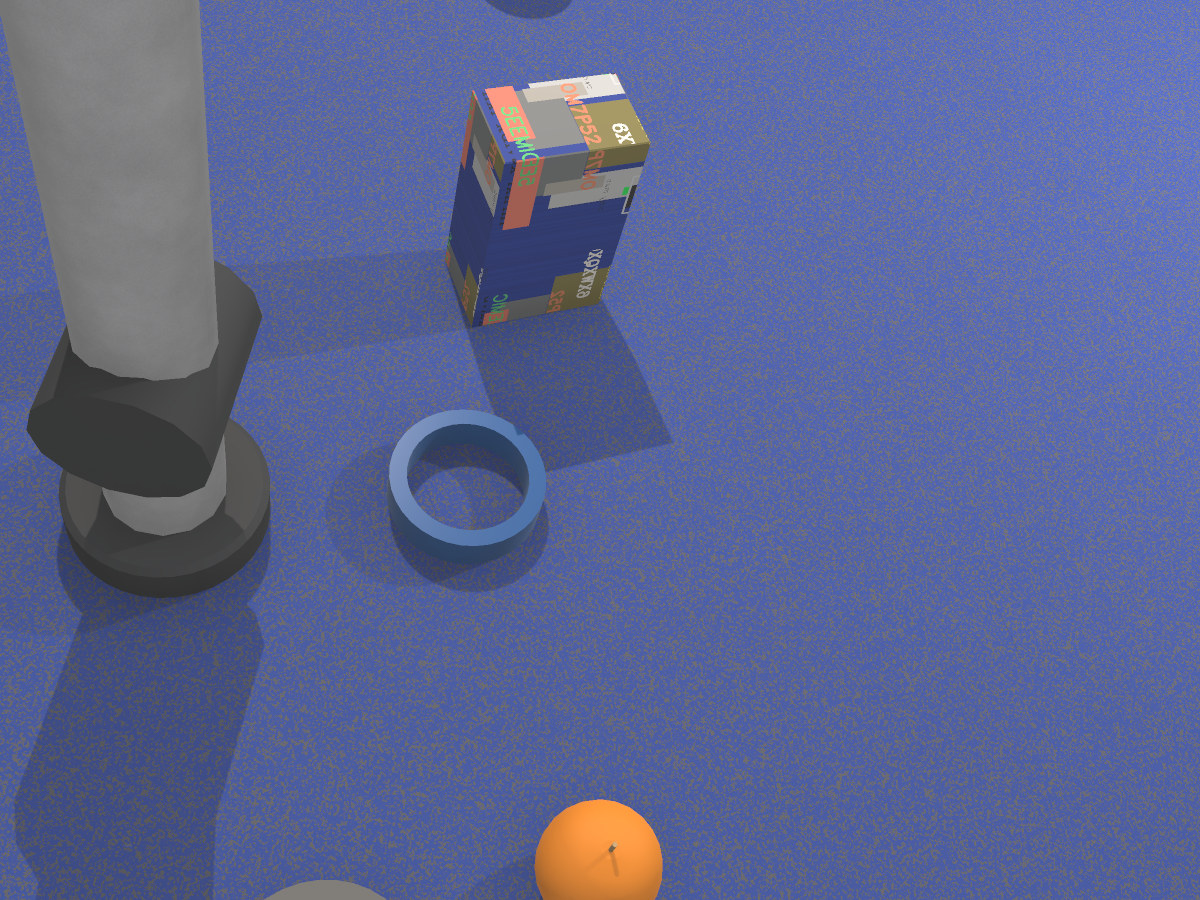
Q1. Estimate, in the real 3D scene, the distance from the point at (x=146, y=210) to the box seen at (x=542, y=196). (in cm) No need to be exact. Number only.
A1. 33

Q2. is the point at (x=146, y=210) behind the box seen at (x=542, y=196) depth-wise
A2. No.

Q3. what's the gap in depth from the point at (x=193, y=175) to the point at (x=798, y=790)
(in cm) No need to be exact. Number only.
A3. 25

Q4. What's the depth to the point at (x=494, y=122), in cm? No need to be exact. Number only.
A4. 80

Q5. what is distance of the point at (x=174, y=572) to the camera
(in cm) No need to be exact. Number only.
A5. 75

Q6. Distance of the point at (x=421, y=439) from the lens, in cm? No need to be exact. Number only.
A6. 84

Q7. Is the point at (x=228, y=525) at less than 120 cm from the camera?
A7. Yes.

